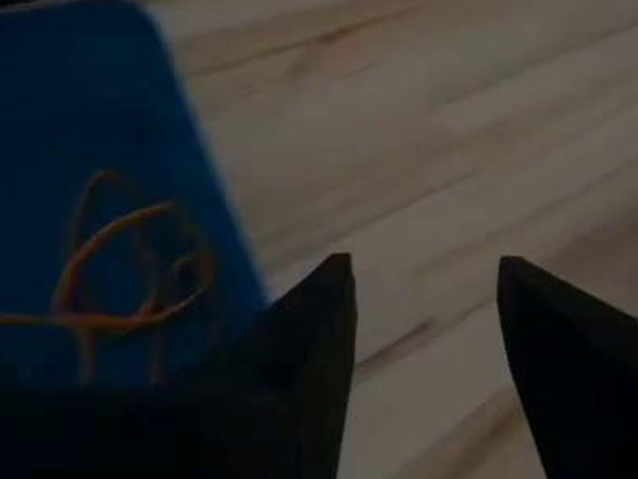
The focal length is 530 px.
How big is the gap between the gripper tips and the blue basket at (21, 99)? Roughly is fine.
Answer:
23 cm
